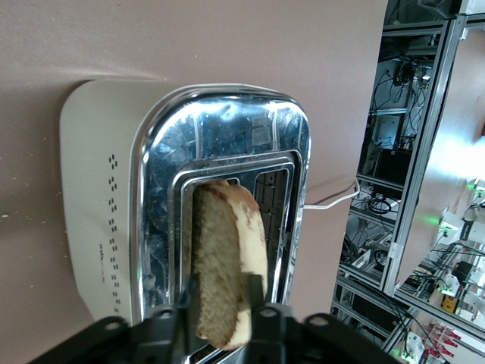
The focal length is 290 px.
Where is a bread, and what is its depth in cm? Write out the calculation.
Position in the image: (227, 265)
Endpoints: (224, 179), (234, 349)
Size in the image = √((234 − 224)² + (349 − 179)²) = 170 px
Actual size ≈ 9.7 cm
Depth = focal length × actual size ÷ size in the image = 290 × 9.7 ÷ 170 = 16.5 cm
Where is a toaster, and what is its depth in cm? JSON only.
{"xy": [114, 205], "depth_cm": 17.2}
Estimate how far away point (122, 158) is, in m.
0.16
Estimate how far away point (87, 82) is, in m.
0.25
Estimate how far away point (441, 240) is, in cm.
174.2
